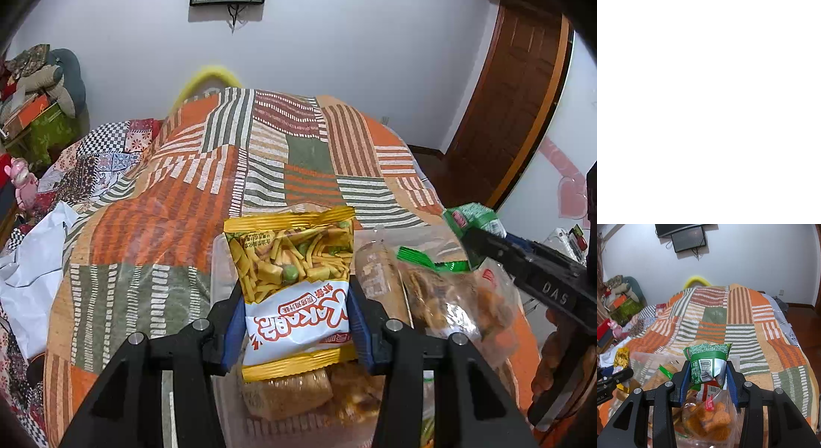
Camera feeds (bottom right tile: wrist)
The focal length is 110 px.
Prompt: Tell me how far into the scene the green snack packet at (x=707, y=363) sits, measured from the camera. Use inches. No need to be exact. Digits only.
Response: 4

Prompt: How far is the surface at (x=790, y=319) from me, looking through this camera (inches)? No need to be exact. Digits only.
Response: 46

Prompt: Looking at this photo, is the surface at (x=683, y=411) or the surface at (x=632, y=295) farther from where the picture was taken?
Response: surface at (x=632, y=295)

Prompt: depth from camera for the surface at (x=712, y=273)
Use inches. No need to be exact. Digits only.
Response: 48

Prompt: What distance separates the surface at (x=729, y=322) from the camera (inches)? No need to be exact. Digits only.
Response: 18

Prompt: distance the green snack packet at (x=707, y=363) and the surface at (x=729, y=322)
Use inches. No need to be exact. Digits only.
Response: 15

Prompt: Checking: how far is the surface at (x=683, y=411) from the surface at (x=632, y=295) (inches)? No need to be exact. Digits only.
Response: 68

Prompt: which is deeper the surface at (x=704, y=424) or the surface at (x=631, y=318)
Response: surface at (x=631, y=318)

